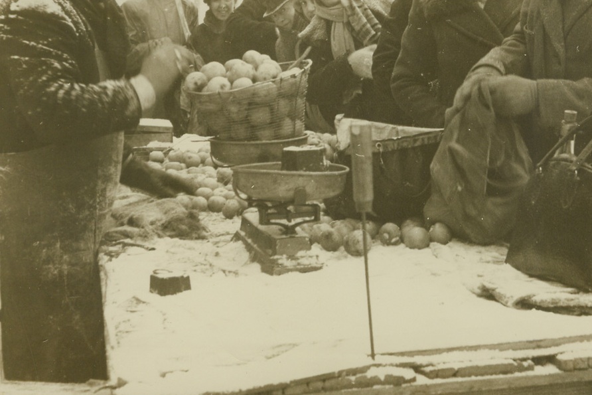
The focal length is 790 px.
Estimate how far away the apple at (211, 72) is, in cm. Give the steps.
Edges: (200, 71), (226, 71)
Real span ≈ 11.7 cm
Span in pixels = 226 − 200 = 26 px
Depth = focal length × real span / span in pixels = 790 × 11.7 / 26 = 355.5 cm
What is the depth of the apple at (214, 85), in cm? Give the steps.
Edges: (203, 88), (230, 84)
Real span ≈ 12.5 cm
Span in pixels = √((230 − 203)² + (88 − 84)²) = 27 px
Depth = focal length × real span / span in pixels = 790 × 12.5 / 27 = 365.7 cm
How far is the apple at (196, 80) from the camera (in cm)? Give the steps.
Edges: (184, 81), (208, 81)
Real span ≈ 10.7 cm
Span in pixels = 208 − 184 = 24 px
Depth = focal length × real span / span in pixels = 790 × 10.7 / 24 = 352.2 cm
